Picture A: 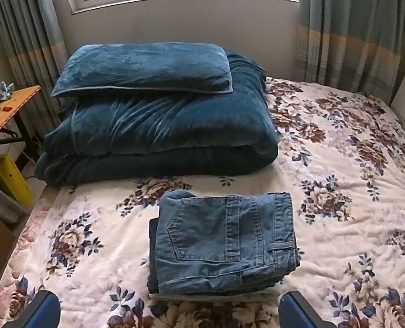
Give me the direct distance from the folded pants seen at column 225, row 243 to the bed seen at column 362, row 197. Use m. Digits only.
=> 0.63
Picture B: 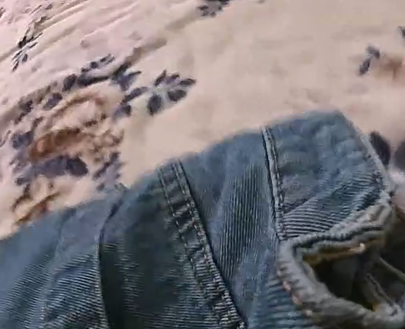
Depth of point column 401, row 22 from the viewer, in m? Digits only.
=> 0.28
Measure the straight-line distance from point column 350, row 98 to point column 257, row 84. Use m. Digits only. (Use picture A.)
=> 0.72
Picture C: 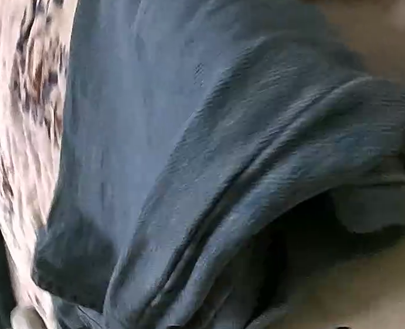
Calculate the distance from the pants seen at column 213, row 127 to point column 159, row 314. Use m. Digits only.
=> 0.07
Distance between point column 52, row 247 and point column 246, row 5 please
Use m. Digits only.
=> 0.19
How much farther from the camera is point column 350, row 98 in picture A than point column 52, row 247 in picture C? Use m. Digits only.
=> 1.18
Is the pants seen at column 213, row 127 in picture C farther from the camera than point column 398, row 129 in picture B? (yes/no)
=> No.
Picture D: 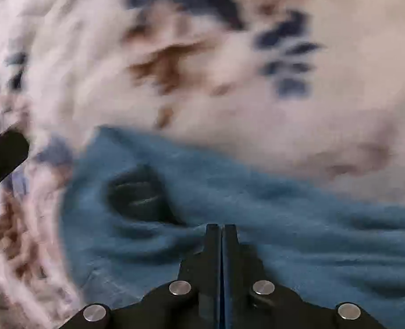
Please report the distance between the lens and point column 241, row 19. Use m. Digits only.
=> 0.09
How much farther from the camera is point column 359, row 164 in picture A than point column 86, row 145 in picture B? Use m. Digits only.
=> 0.66
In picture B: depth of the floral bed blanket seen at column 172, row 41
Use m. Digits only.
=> 0.36
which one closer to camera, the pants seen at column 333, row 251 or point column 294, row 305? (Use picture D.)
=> point column 294, row 305
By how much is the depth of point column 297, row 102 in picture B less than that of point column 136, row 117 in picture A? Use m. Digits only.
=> 0.60
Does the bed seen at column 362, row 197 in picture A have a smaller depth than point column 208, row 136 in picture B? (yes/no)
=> No.
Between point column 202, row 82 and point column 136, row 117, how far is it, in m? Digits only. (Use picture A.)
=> 0.27
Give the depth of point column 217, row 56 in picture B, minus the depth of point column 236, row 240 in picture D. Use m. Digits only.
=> 0.22
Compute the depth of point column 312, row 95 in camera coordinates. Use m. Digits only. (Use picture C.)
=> 0.08
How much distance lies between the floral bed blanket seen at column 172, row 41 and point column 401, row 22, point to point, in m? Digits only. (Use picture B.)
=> 0.20
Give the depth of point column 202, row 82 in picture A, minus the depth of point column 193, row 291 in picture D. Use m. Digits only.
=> 0.85
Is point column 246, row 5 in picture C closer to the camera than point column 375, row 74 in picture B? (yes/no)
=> Yes.
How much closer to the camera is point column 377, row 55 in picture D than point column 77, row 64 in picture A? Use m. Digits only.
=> 0.89
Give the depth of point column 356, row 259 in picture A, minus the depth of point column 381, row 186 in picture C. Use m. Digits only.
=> 0.56
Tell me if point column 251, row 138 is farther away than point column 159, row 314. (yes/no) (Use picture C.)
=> No.
